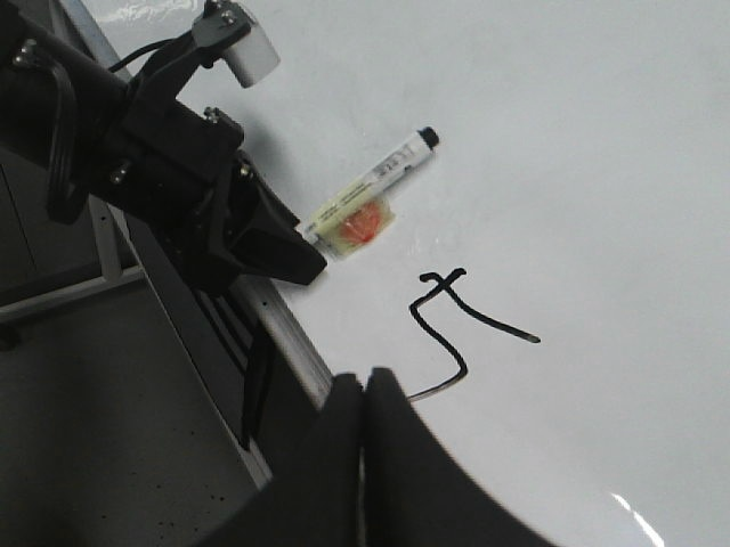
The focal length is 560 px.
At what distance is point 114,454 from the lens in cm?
113.8

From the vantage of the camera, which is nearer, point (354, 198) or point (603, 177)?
point (603, 177)

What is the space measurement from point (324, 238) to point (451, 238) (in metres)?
0.081

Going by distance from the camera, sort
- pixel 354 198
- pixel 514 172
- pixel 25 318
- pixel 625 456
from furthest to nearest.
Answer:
1. pixel 25 318
2. pixel 354 198
3. pixel 514 172
4. pixel 625 456

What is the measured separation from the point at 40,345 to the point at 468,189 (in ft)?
4.118

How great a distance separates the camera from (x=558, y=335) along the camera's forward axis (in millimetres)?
284

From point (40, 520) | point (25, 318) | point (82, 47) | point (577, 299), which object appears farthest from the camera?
point (25, 318)

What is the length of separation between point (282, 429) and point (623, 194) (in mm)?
449

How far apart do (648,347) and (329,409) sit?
0.730 ft

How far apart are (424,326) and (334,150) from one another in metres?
0.136

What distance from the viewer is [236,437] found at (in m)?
0.707

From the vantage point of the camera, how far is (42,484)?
3.686 feet

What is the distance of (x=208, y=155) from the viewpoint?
11.14 inches

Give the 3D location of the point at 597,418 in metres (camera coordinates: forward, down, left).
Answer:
(0.269, 0.075, -0.109)

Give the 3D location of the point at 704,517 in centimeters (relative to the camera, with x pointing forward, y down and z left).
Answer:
(24.4, 11.1, -14.5)

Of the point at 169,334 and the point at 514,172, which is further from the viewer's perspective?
the point at 169,334

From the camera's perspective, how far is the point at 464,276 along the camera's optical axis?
0.314 metres

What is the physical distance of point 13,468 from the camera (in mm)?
1144

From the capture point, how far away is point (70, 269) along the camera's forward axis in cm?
123.2

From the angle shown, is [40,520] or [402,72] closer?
[402,72]

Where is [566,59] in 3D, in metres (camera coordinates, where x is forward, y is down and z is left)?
(0.321, -0.115, -0.112)

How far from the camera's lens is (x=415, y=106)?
1.162 feet

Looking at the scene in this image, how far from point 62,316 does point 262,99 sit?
3.631 feet
